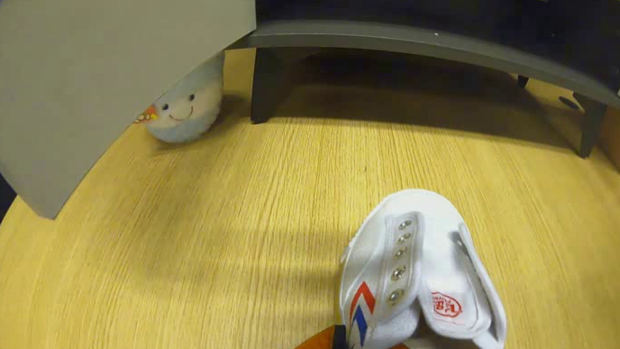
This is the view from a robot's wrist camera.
Of the surface at (258, 22) and the surface at (338, 37), the camera is closer to the surface at (338, 37).
Measured point to point, the surface at (338, 37) and the surface at (450, 261) are 25.5cm apart.
The distance from the camera to the surface at (450, 261) comes out to 12.8cm.
From the camera's viewpoint, the closer of the surface at (239, 188) and the surface at (150, 274) is the surface at (150, 274).
